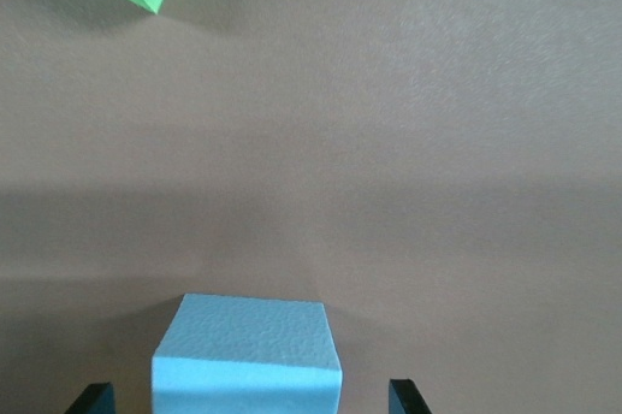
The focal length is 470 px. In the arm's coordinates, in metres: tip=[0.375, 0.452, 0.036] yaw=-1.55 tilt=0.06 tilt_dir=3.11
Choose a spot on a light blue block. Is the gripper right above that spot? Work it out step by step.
Light blue block: pixel (247, 371)
Going straight down, the gripper lands at: (252, 389)
Gap right in the image: about 0.000 m
Gap up in the image: about 0.020 m
Image right, in the arm's axes = (cos(yaw), sin(yaw)) = (cos(-1.55), sin(-1.55)) = (0.021, -1.000)
Image up, in the arm's axes = (-sin(yaw), cos(yaw)) = (1.000, 0.021)
Move = gap right * image right + gap up * image up = 0.000 * (0.021, -1.000) + 0.020 * (1.000, 0.021) = (0.020, 0.000) m
New position = tip + move = (0.375, 0.452) + (0.020, 0.000) = (0.395, 0.452) m
Length of the move = sqrt(0.020^2 + 0.000^2) = 0.02000 m
Lined up (within 0.02 m)? 0.02000 >= 0.02, so no
